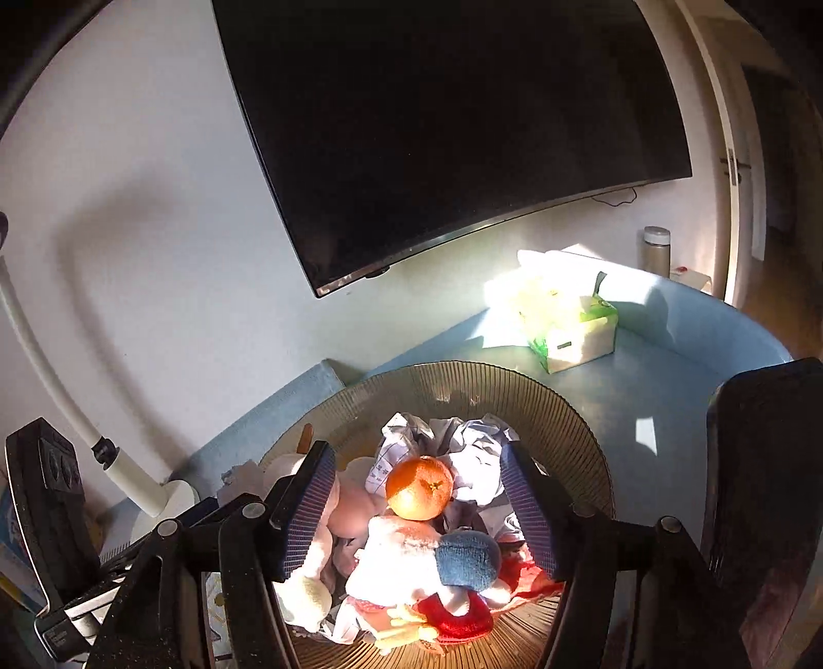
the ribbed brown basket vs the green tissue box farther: the green tissue box
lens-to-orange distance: 0.17 m
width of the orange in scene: 0.04 m
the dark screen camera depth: 0.25 m
